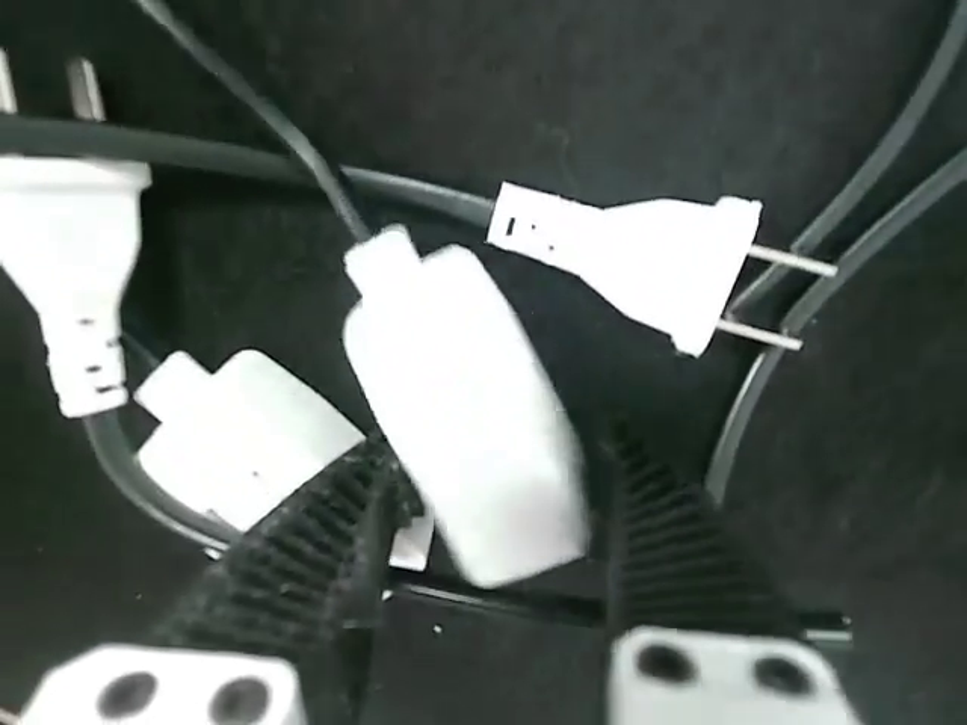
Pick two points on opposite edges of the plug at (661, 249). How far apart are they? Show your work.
Real size ~ 2.1 cm
Edges: (657, 330), (664, 199)
Size in pixels = sqrt((664 - 657)**2 + (330 - 199)**2) = 131 px
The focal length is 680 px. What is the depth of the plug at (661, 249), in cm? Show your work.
Depth = focal length * real size / size in pixels = 680 * 2.1 / 131 = 10.9 cm
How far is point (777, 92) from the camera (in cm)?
10.8
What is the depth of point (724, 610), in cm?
8.4
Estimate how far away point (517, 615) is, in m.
0.14
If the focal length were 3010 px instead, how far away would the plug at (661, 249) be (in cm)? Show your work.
Depth = focal length * real size / size in pixels = 3010 * 2.1 / 131 = 48.3 cm
